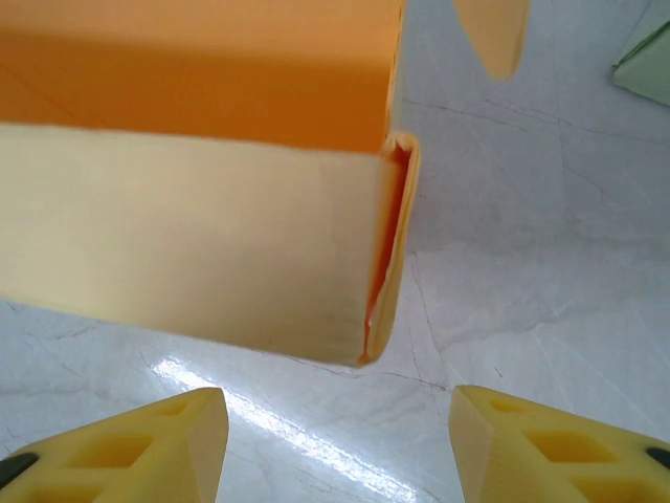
point x=216, y=200 depth estimate: 7cm
the green sheet located at x=646, y=58 → point x=40, y=169 length: 18cm
dist point x=621, y=320 to point x=646, y=140: 7cm
